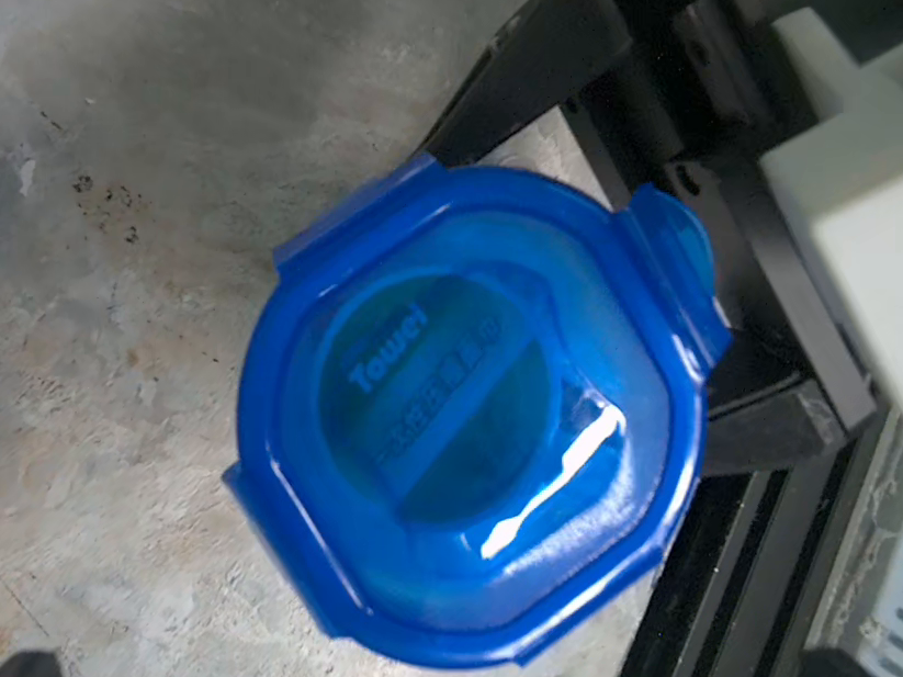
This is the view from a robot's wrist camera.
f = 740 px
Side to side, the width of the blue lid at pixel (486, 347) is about 87mm.
